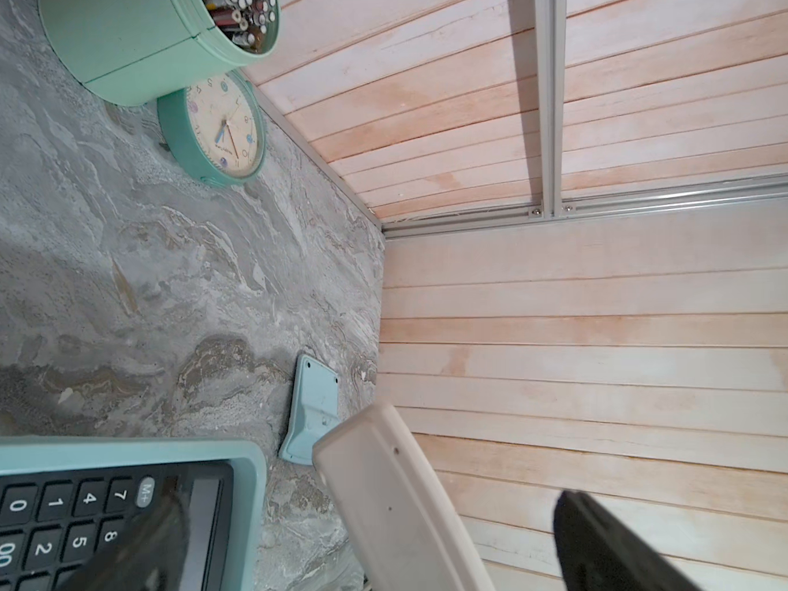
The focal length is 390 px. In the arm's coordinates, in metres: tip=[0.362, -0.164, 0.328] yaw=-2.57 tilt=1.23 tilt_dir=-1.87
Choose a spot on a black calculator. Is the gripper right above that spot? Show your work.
Black calculator: pixel (2, 538)
Where the gripper would land: (11, 449)
Offset right in the image ≈ 0.016 m (measured in the arm's xy plane; from this camera angle, the point appears left of the landing spot)
Offset up in the image ≈ -0.044 m
Image right, in the arm's axes = (cos(yaw), sin(yaw)) = (cos(-2.57), sin(-2.57)) = (-0.841, -0.541)
Image up, in the arm's axes = (-sin(yaw), cos(yaw)) = (0.541, -0.841)
Move = offset right * image right + offset up * image up = 0.016 * (-0.841, -0.541) + (-0.044) * (0.541, -0.841) = (-0.037, 0.028) m
New position = tip + move = (0.362, -0.164) + (-0.037, 0.028) = (0.325, -0.136) m
Length of the move = sqrt((-0.037)^2 + 0.028^2) = 0.046 m
Lined up (within 0.02 m)? 0.046 >= 0.02, so no
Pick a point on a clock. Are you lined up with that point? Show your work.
Clock: pixel (209, 117)
Where the gripper would land: (11, 449)
Offset right in the image ≈ 0.168 m
Offset up in the image ≈ 0.268 m
Image right, in the arm's axes = (cos(yaw), sin(yaw)) = (cos(-2.57), sin(-2.57)) = (-0.841, -0.541)
Image up, in the arm's axes = (-sin(yaw), cos(yaw)) = (0.541, -0.841)
Move = offset right * image right + offset up * image up = 0.168 * (-0.841, -0.541) + 0.268 * (0.541, -0.841) = (0.004, -0.316) m
New position = tip + move = (0.362, -0.164) + (0.004, -0.316) = (0.366, -0.480) m
Length of the move = sqrt(0.004^2 + (-0.316)^2) = 0.316 m
Lined up (within 0.02 m)? 0.316 >= 0.02, so no
